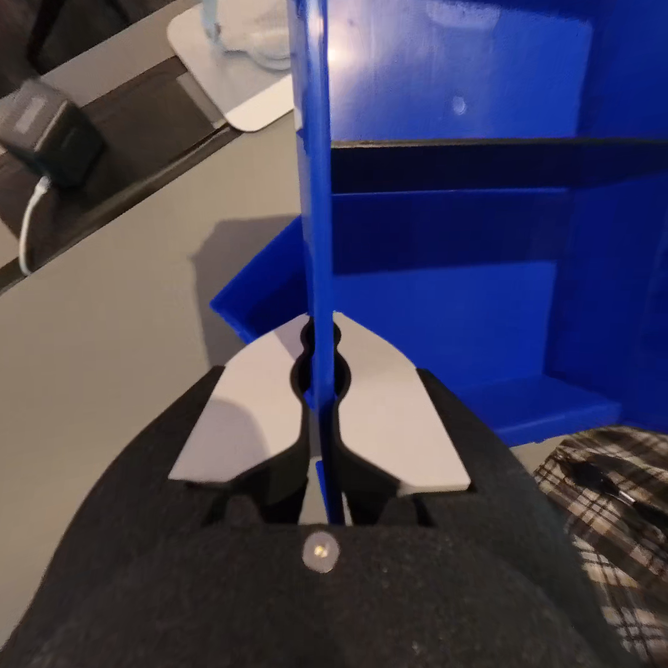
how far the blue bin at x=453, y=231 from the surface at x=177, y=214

Estimated: 32.2cm.

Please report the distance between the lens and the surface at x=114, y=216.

35.1cm, roughly.

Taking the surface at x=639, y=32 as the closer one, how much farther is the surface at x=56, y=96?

Approximately 12.1cm.

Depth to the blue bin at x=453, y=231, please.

Roughly 19.3cm.

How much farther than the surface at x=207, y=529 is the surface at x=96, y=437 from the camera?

By about 27.8cm.

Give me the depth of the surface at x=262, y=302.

36.8cm from the camera.

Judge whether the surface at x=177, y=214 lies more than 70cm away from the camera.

no

